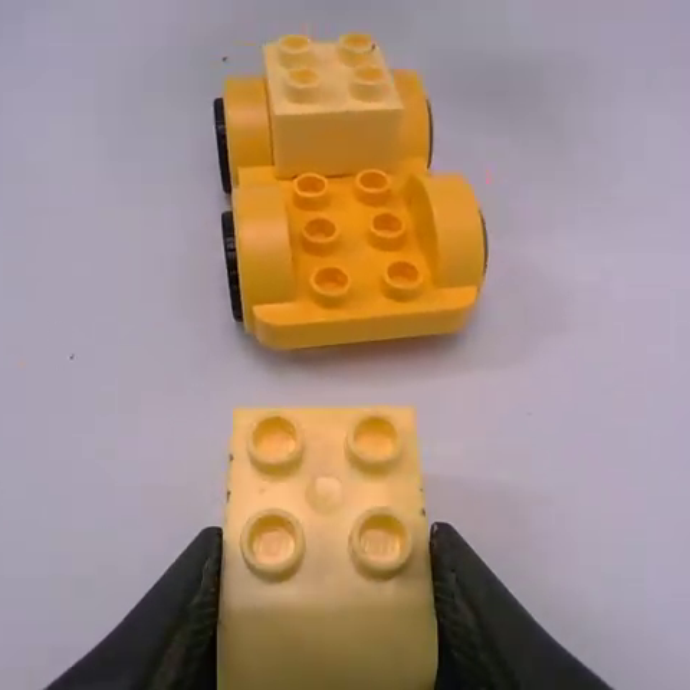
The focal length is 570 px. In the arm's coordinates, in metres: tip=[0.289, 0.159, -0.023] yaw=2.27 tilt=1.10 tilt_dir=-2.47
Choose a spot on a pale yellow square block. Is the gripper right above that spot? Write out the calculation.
Pale yellow square block: pixel (325, 498)
Going straight down, the gripper lands at: (330, 558)
Error right in the picture: about -0.002 m
Error up in the picture: about 0.007 m
Picture right, in the arm's axes = (cos(yaw), sin(yaw)) = (cos(2.27), sin(2.27)) = (-0.644, 0.765)
Picture up, in the arm's axes = (-sin(yaw), cos(yaw)) = (-0.765, -0.644)
Move = error right * picture right + error up * picture up = -0.002 * (-0.644, 0.765) + 0.007 * (-0.765, -0.644) = (-0.004, -0.006) m
New position = tip + move = (0.289, 0.159) + (-0.004, -0.006) = (0.285, 0.153) m
Length of the move = sqrt((-0.004)^2 + (-0.006)^2) = 0.007 m
Lined up (within 0.02 m)? 0.007 < 0.02, so yes
